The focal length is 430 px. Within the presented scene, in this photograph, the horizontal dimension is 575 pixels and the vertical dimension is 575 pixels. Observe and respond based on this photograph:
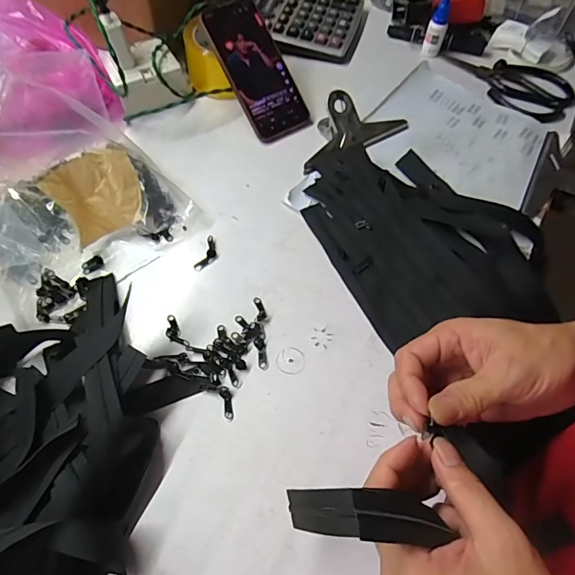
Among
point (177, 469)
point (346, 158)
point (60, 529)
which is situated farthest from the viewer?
point (346, 158)

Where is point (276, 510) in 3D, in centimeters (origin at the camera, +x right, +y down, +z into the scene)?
(-0.9, 17.0, 31.6)

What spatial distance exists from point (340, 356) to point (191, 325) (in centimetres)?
14.3

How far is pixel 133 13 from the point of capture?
0.570 metres

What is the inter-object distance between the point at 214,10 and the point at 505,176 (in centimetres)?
39.6

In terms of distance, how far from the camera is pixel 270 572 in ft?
0.967

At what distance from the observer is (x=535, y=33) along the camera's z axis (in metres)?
0.627

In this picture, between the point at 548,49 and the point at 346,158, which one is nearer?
the point at 346,158

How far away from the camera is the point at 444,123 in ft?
1.820

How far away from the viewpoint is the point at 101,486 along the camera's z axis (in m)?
0.295

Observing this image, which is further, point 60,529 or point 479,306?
point 479,306

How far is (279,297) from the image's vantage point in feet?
1.378

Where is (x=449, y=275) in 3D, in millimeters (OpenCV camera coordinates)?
(155, -11, 417)

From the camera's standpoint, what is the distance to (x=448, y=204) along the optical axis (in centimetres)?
46.9

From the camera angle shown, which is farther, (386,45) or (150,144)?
(386,45)

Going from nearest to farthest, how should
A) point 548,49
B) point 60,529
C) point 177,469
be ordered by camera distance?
point 60,529
point 177,469
point 548,49

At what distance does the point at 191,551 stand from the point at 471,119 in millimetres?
567

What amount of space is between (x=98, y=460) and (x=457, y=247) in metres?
0.373

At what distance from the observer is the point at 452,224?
44.7 cm

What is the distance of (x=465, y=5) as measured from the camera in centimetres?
62.4

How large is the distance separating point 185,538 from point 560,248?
2010mm

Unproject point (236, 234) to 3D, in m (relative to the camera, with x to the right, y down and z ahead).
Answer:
(-0.055, -0.056, 0.463)

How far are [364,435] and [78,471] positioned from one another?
0.221 meters
